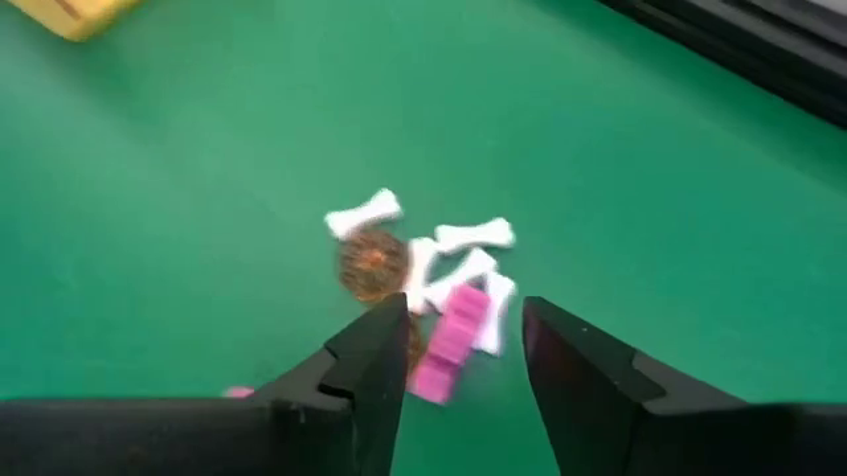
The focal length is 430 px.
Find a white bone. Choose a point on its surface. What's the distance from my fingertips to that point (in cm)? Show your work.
Where the fingertips would meet: pixel (471, 311), depth ≈ 10.9 cm
White bone: pixel (380, 209), depth ≈ 15.3 cm
Ahead = object depth - fingertip depth = 15.3 - 10.9 = 4.4 cm
Right of the fingertips ≈ -2.8 cm
Down from the fingertips ≈ -2.9 cm
Distance = √(ahead² + right² + down²) = √(4.4² + (-2.8)² + (-2.9)²) = 6.0 cm
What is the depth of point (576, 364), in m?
0.07
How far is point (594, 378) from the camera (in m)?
0.07
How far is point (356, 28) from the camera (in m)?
0.19
